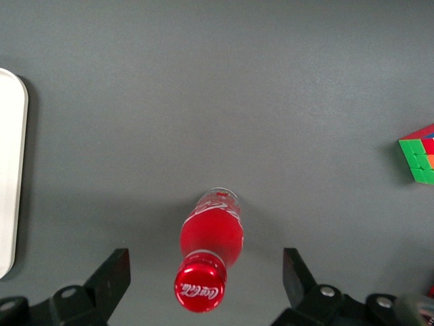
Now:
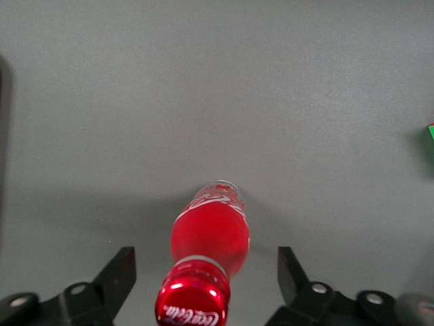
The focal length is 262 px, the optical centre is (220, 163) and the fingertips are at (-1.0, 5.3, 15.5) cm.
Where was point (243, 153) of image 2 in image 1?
[239, 164]
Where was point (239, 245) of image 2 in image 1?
[234, 242]
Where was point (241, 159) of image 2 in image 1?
[237, 170]
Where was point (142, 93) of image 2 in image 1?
[151, 112]
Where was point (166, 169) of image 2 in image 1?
[172, 178]
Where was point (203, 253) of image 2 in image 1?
[207, 248]
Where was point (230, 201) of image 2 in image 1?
[228, 207]
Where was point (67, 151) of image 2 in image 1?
[86, 163]
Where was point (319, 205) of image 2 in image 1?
[305, 208]
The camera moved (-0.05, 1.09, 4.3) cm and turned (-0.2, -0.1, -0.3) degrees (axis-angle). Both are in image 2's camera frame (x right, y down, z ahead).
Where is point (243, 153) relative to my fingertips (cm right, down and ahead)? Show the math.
Same point in image 1: (239, 164)
Lens distortion: small
With the camera's turn undone = (239, 164) rotated by (0.2, 0.1, 0.3) degrees = (239, 163)
Shift in y = 163 - 153 = 10 px
Pixels from centre = 163 - 163 = 0 px
Depth = (focal length · move down - pixels from centre · move ahead) / shift = (262 · 1.09 - 0 · 4.3) / 10 = (285.58 - 0) / 10 = 285.58 / 10 = 28.6 cm
Right of the camera = (x - centre x) · depth / focal length = (243 - 220) · 28.6 / 262 = 2.5 cm
Down from the camera = (y - centre y) · depth / focal length = (153 - 163) · 28.6 / 262 = -1.1 cm
From the fingertips = (right, down, depth) - fingertips = (2.5, -1.1, 28.6) - (-1.0, 5.3, 15.5) = (3.5, -6.4, 13.1) cm
Between the fingers? no
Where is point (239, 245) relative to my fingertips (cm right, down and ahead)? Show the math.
Same point in image 1: (234, 242)
Lens distortion: small
With the camera's turn undone = (234, 242) rotated by (0.2, 0.1, 0.3) degrees = (234, 241)
Shift in x = 234 - 239 = -5 px, too small to triangulate
Depth by eye ≈ 15.5 cm
Right of the camera = (x - centre x) · depth / focal length = (239 - 220) · 15.5 / 262 = 1.1 cm
Down from the camera = (y - centre y) · depth / focal length = (245 - 163) · 15.5 / 262 = 4.9 cm
From the fingertips = (right, down, depth) - fingertips = (1.1, 4.9, 15.5) - (-1.0, 5.3, 15.5) = (2.1, -0.4, 0.0) cm
Between the fingers? maybe
